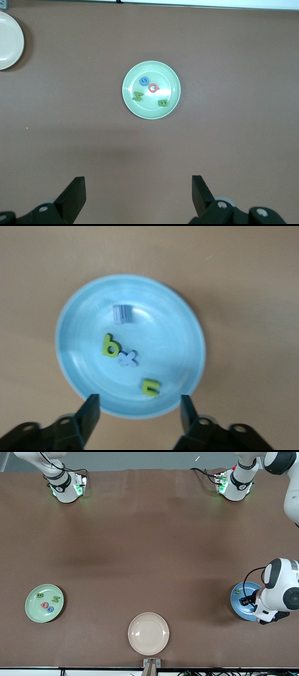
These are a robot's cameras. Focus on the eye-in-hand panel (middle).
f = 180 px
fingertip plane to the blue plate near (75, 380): 97 millimetres
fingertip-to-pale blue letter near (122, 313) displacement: 27 millimetres left / 90 millimetres up / 79 millimetres forward
